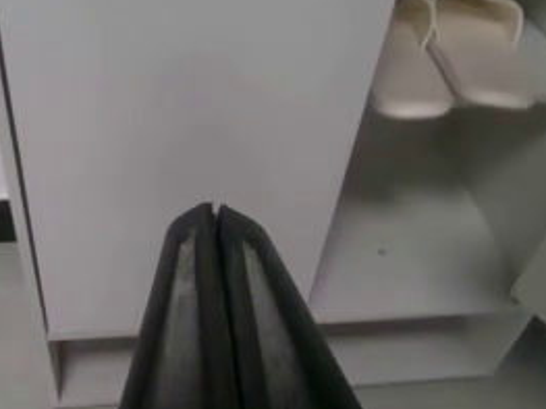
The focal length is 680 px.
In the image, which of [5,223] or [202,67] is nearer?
[202,67]

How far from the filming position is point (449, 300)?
2.362 feet

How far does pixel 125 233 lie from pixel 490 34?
370 mm

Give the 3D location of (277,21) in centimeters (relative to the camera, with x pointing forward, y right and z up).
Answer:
(42.1, 0.1, 10.8)

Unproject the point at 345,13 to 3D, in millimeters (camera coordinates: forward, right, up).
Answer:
(430, 41, 114)

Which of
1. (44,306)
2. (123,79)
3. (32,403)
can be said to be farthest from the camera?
(32,403)

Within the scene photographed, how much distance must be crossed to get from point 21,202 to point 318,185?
219mm

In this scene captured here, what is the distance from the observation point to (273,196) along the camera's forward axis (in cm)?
52.4

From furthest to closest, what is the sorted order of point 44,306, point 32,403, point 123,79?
point 32,403, point 44,306, point 123,79

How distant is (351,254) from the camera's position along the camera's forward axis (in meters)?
0.740

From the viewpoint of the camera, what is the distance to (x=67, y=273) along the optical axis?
0.530m

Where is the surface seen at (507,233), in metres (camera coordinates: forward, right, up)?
(0.759, 0.240, -0.032)

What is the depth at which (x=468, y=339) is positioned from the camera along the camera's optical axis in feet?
2.734

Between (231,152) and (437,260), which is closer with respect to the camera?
(231,152)

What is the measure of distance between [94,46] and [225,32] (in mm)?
78

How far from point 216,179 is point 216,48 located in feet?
0.350

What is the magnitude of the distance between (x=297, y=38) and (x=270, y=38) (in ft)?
0.056

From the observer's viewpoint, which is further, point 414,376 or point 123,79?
point 414,376

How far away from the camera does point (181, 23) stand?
1.331 feet

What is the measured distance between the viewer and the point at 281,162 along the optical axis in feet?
1.647

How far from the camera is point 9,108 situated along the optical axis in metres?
0.414

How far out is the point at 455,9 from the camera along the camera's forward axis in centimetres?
65.2

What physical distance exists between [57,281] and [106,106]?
0.176m
